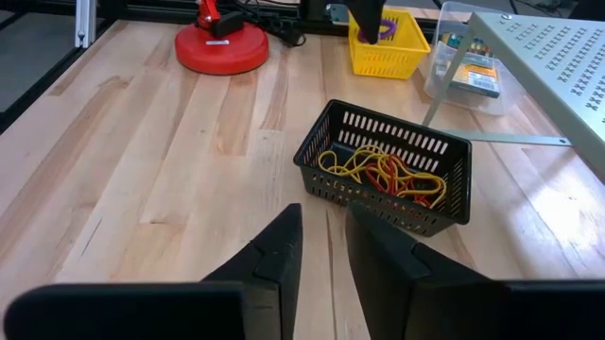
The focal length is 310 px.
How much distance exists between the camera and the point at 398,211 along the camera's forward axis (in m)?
0.275

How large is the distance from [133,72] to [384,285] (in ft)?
1.587

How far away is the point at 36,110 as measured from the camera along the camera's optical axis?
0.369 metres

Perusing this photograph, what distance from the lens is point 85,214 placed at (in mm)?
281

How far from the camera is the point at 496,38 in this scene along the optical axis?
0.854 feet

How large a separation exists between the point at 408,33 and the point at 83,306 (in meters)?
0.580

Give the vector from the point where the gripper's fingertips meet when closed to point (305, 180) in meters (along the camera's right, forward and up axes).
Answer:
(-0.006, 0.188, 0.005)

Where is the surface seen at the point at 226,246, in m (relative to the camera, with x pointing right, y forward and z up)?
(-0.066, 0.272, -0.071)

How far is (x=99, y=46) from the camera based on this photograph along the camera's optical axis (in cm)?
48.5

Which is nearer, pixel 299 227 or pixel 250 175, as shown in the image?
pixel 299 227

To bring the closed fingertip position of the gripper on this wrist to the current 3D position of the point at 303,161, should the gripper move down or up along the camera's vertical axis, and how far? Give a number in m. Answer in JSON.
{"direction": "up", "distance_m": 0.024}

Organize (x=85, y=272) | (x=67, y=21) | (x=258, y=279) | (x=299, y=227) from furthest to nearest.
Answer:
(x=67, y=21) → (x=85, y=272) → (x=299, y=227) → (x=258, y=279)

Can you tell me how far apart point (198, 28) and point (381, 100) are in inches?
12.04

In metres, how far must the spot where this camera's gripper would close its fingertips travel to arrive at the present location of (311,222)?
0.191

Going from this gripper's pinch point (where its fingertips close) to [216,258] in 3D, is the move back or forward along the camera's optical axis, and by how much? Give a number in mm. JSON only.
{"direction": "forward", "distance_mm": 155}

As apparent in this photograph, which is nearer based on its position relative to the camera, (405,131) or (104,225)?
(104,225)

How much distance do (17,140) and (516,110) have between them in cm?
64.9

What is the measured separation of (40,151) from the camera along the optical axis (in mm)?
328

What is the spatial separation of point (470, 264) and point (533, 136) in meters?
0.252

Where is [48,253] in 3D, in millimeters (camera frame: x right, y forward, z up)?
(-211, 254, -73)

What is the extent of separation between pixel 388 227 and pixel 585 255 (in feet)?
1.100

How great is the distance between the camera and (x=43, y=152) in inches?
12.86

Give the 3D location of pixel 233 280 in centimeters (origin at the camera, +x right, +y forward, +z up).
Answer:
(-1.3, 5.8, -2.1)

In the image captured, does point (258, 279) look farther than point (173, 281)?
No

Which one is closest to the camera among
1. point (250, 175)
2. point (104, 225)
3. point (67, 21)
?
point (104, 225)

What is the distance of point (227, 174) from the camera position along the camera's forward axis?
0.328 meters

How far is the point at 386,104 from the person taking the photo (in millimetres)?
440
